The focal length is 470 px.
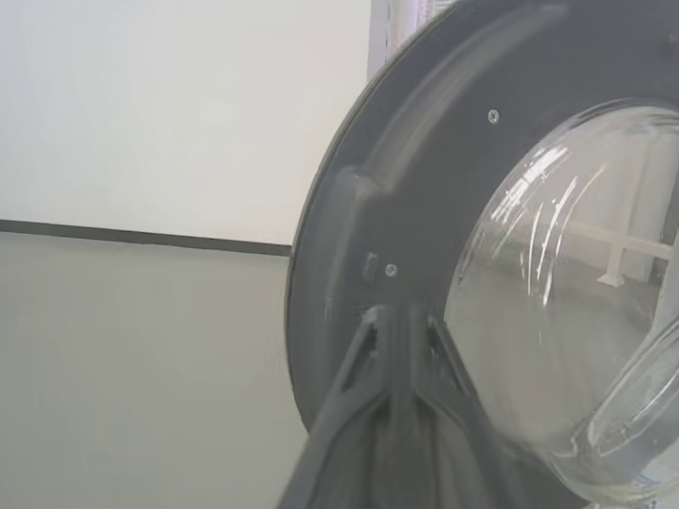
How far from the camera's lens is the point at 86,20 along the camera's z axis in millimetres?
1616

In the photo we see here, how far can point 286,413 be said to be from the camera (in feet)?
3.069

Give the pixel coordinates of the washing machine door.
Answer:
(455, 91)

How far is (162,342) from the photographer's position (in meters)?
1.170

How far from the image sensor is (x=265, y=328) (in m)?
1.266
